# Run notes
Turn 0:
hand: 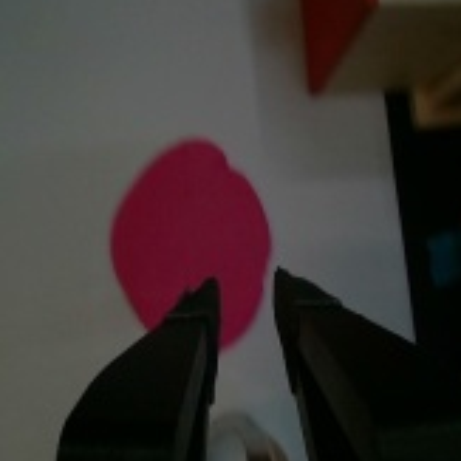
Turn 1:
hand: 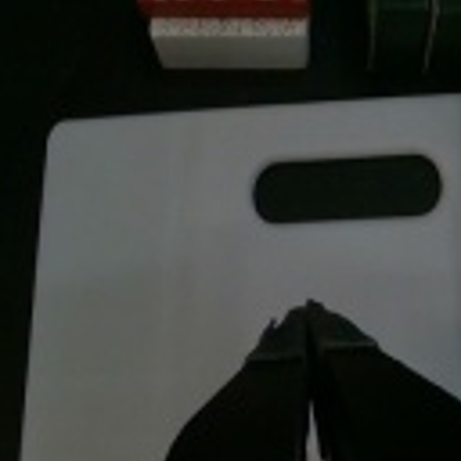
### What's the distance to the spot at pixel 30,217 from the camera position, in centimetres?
27.7

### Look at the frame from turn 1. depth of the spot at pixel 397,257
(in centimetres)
24.3

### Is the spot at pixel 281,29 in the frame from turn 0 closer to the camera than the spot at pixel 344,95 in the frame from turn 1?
No.

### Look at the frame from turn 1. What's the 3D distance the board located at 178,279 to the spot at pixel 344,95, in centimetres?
10.2

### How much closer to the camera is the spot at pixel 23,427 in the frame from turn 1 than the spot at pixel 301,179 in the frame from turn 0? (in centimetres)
5.0

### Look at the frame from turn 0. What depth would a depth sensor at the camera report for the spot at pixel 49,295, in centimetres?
25.7

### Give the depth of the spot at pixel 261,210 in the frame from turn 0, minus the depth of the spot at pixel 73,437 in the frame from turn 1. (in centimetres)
4.7

